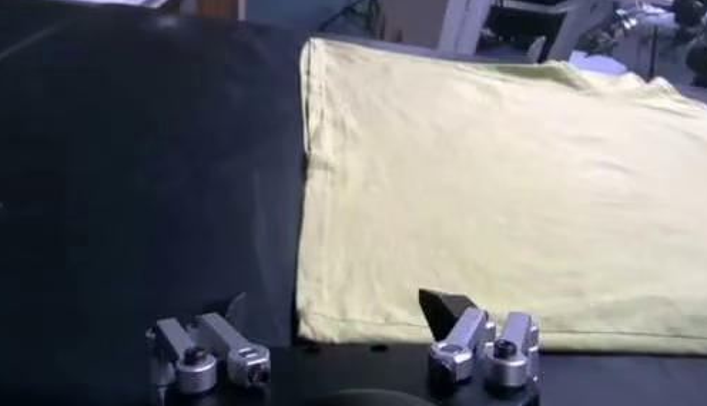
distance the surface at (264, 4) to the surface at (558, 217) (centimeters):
378.3
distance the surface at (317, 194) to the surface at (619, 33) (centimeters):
229.7
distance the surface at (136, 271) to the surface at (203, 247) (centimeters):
4.2
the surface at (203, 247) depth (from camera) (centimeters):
28.7
